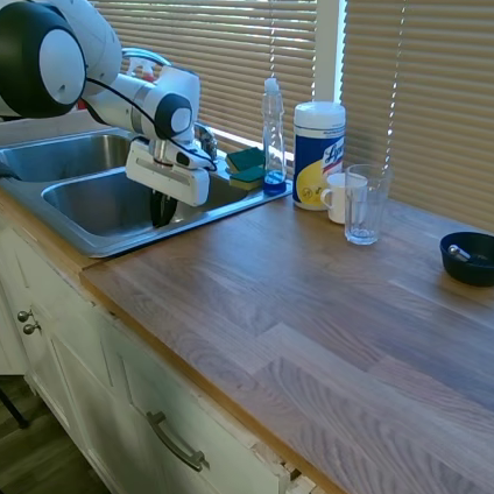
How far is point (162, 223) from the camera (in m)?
1.015
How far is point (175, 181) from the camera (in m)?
0.953
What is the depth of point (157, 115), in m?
0.795
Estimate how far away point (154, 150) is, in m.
0.922
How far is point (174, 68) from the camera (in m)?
0.850
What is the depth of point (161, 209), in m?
1.004
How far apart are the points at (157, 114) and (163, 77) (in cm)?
9.0
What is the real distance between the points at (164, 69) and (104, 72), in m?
0.284
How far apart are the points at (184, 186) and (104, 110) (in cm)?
20.7
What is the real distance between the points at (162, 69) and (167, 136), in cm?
13.8
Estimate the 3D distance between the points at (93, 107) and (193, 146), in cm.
20.7
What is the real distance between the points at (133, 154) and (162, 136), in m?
0.189
